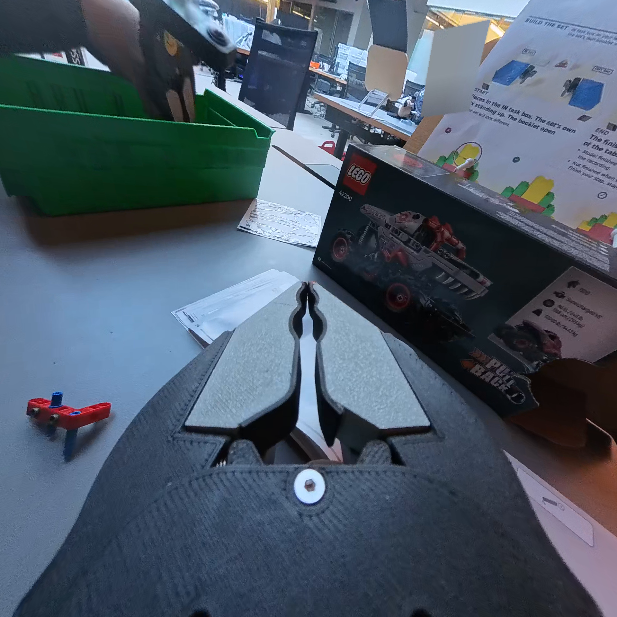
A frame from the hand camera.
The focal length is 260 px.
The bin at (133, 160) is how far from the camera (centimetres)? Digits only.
28.5
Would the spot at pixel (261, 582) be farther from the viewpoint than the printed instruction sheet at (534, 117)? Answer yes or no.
no
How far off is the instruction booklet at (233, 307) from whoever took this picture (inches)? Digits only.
10.0
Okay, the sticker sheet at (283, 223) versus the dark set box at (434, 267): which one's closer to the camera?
dark set box
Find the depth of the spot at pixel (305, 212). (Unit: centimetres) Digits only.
44.4
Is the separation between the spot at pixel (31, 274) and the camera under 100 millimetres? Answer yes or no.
no
